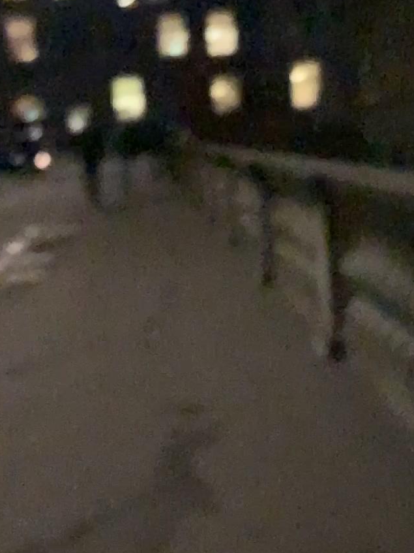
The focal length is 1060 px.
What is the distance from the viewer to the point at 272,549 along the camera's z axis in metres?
3.38

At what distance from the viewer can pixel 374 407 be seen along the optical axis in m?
4.79

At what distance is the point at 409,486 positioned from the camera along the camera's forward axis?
3.76 meters

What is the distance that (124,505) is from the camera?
157 inches
